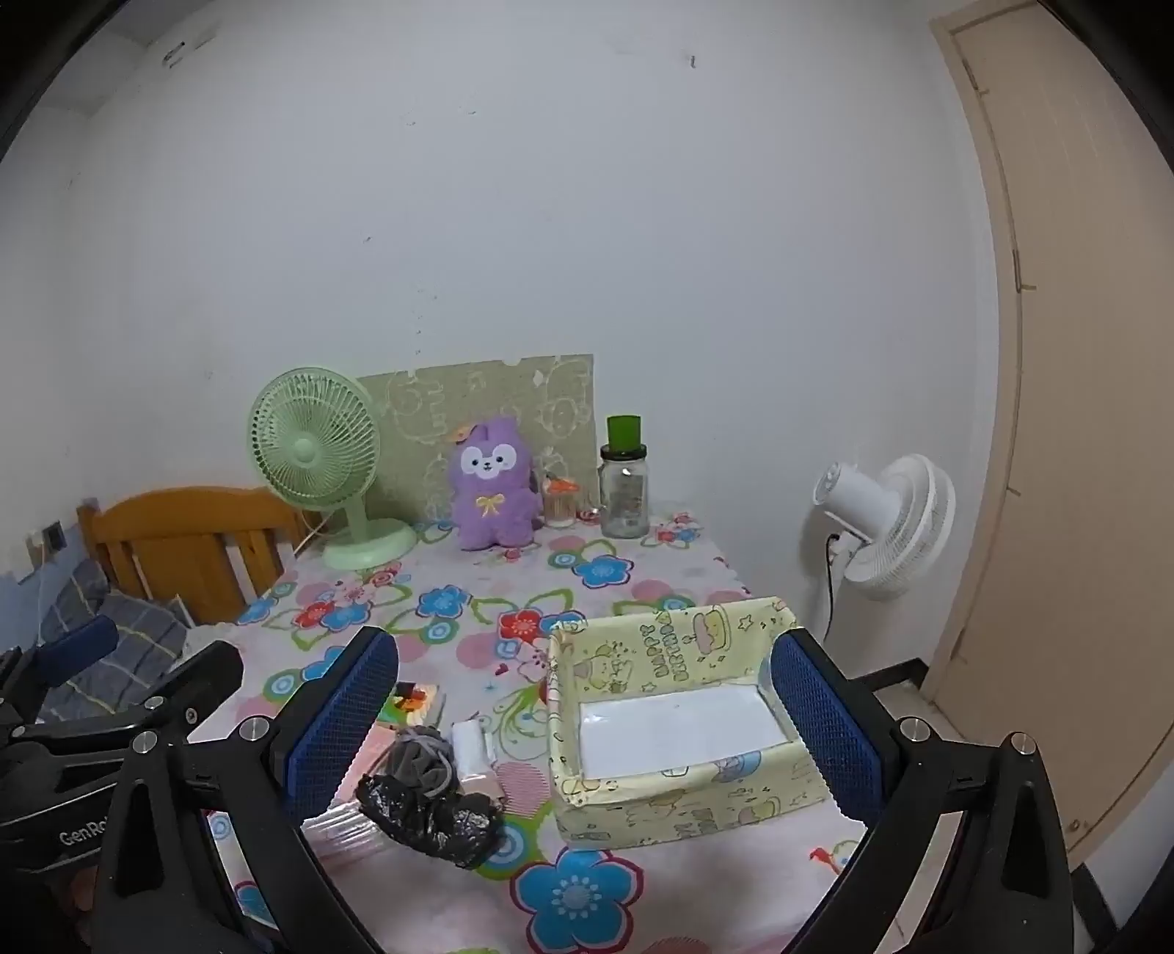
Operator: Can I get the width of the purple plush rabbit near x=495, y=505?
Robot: About 12.9 cm.
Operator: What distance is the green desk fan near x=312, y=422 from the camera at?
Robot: About 53.4 cm.
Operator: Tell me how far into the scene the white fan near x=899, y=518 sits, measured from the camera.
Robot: About 67.0 cm.
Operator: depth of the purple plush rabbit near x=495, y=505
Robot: About 69.5 cm.
